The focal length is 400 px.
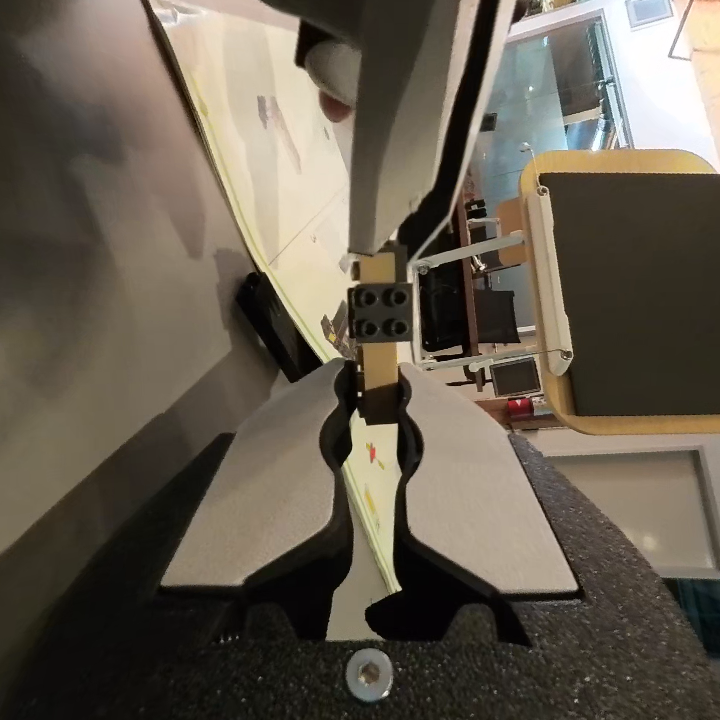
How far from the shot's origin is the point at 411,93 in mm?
82

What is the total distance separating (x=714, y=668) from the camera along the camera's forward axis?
8.835ft

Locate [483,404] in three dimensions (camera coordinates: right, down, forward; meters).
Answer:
(0.757, 0.292, 2.432)

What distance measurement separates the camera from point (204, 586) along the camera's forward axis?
6.1 cm

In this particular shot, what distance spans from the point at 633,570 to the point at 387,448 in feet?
0.928

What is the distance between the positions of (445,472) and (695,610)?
422.2 centimetres

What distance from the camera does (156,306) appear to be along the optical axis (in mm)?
117

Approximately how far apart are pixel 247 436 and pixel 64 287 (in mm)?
51

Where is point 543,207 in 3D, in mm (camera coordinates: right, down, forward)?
(201, -161, 450)

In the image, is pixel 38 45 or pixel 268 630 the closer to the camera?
pixel 268 630

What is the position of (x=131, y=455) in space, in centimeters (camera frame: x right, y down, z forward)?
(-5.7, 2.5, 10.1)

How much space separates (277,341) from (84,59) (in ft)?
0.313

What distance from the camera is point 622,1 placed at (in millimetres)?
4495

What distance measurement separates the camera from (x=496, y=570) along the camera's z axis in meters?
0.062

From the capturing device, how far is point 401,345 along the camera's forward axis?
44.4 centimetres

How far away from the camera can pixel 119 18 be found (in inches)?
4.79

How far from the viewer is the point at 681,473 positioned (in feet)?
10.123

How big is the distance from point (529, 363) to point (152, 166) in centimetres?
301.3

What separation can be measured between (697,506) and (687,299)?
144.59 inches
